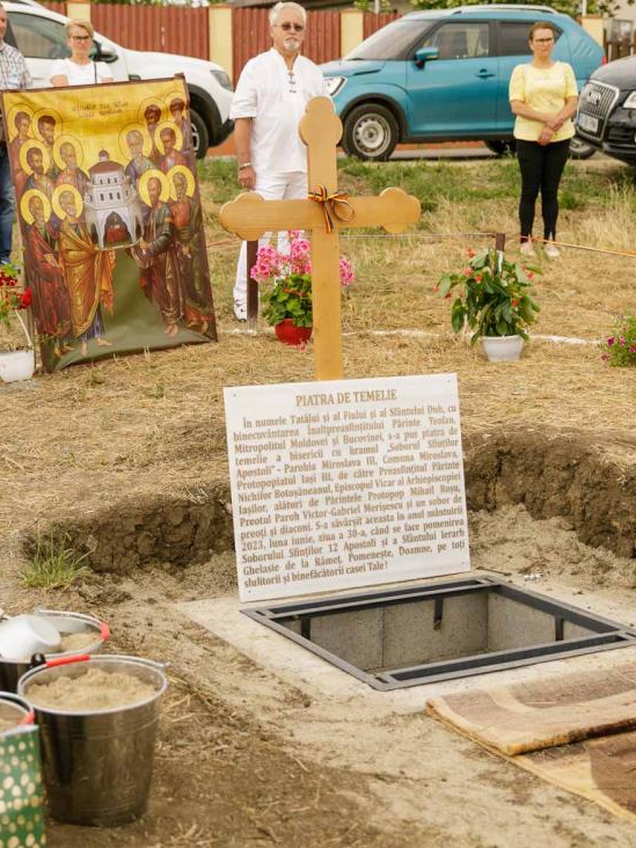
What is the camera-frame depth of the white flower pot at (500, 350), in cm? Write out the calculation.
Edges: (480, 344), (525, 342)
Physical size across the view: about 25.2 cm
Apparent size = sqrt((525 - 480)^2 + (344 - 342)^2) = 45 px
Focal length: about 1430 px
Distance from the camera = focal length * physical size / apparent size = 1430 * 25.2 / 45 = 800.8 cm
